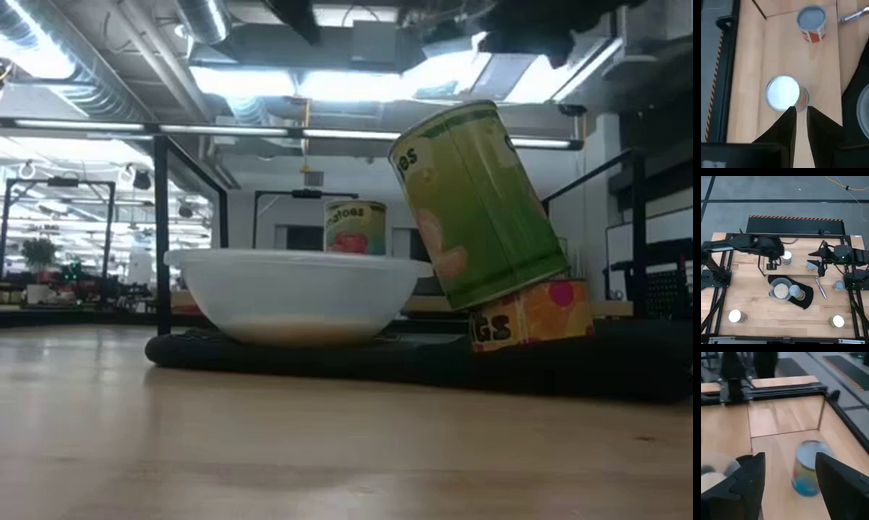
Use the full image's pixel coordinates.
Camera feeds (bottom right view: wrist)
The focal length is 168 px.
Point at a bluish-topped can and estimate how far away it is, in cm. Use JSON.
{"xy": [808, 470], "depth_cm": 29.7}
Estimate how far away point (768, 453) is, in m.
0.43
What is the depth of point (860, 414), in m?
2.16
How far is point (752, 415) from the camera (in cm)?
61.5
